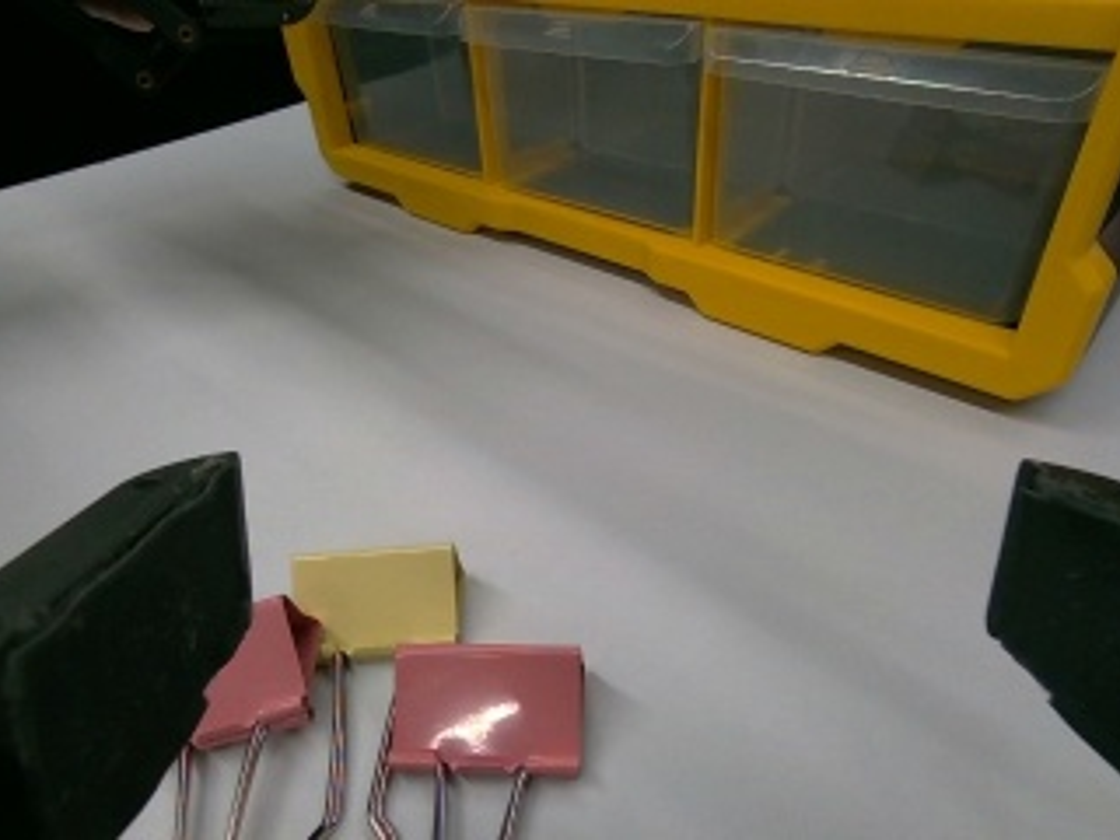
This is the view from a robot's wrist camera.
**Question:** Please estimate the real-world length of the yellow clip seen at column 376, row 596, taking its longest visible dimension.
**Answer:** 0.040 metres

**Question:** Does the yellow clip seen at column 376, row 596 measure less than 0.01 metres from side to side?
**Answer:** No

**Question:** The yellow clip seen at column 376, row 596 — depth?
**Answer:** 0.189 metres

